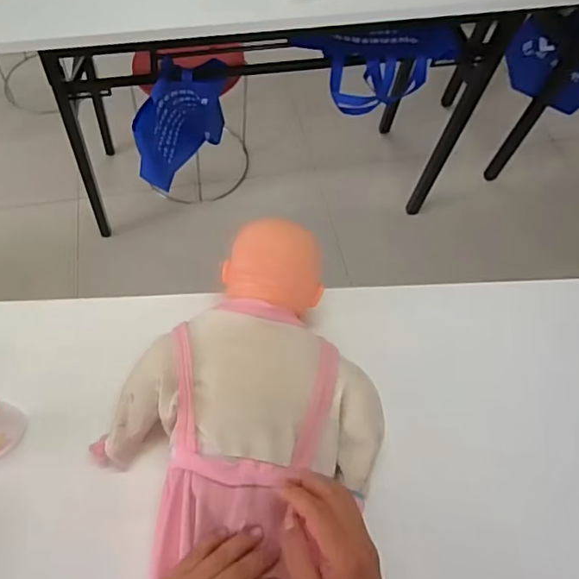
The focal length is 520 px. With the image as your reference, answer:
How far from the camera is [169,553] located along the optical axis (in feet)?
1.67

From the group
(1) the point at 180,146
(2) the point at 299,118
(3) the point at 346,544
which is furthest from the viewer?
(2) the point at 299,118

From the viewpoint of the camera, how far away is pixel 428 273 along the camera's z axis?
1592 millimetres

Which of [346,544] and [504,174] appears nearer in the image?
[346,544]

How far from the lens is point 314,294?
61.5 centimetres

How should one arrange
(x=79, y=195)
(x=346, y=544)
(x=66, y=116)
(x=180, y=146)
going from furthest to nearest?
(x=79, y=195), (x=180, y=146), (x=66, y=116), (x=346, y=544)

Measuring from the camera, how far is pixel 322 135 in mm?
1766

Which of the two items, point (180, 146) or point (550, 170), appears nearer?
point (180, 146)

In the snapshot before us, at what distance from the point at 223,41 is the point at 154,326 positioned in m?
0.78

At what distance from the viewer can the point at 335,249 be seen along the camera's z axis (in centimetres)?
161.8

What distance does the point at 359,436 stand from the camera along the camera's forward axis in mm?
572

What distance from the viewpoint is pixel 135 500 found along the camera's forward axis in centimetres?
63.8

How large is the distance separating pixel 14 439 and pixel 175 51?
92.2cm

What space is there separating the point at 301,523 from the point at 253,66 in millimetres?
1034

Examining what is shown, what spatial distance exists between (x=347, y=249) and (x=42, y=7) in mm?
1050

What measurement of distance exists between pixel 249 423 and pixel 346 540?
0.13 metres

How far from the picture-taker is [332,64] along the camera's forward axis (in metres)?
1.14

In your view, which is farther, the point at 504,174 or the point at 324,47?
the point at 504,174

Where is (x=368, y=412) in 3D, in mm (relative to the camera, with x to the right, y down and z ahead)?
(73, 121, 582)

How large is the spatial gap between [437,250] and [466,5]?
0.69 m

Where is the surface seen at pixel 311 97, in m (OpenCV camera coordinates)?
(0.061, -0.650, 1.729)

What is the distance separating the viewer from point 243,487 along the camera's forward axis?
52.3 centimetres

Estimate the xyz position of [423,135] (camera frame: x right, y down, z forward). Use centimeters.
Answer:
(41.4, -51.1, 177.5)
